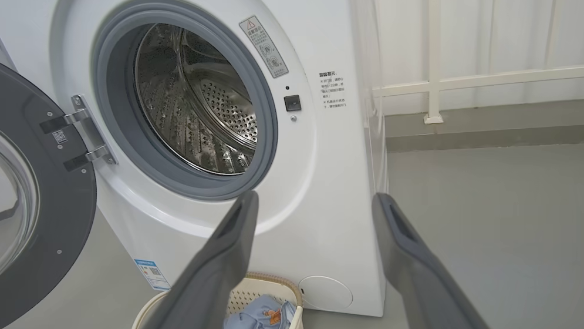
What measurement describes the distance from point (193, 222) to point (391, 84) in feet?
2.837

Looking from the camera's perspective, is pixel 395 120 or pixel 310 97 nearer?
pixel 310 97

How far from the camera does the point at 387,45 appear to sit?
3.325 feet

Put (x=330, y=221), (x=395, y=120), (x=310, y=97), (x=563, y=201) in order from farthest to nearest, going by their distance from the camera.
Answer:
1. (x=395, y=120)
2. (x=563, y=201)
3. (x=330, y=221)
4. (x=310, y=97)

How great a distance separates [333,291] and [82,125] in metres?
0.535

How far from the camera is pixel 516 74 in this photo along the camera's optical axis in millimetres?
914

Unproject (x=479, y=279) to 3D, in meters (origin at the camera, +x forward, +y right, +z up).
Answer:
(0.585, 0.391, -0.240)

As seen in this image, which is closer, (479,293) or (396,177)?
(479,293)

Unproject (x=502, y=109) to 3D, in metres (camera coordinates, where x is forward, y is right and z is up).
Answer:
(1.062, 0.812, 0.211)

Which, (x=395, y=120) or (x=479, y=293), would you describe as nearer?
(x=479, y=293)

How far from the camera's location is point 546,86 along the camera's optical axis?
992mm

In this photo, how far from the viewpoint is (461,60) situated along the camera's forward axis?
38.19 inches

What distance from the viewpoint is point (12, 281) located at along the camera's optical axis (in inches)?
18.08

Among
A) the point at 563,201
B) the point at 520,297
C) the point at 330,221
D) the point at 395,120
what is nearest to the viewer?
the point at 330,221

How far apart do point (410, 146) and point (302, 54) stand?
858 mm

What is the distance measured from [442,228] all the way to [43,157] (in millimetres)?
849

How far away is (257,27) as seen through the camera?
0.350 m

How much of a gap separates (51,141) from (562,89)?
58.85 inches

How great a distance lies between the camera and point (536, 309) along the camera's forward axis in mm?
502

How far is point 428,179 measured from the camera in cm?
93.1

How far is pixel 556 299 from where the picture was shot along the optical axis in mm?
508

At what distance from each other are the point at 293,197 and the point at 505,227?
58.2cm

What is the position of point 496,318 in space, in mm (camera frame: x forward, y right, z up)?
(506, 372, -281)
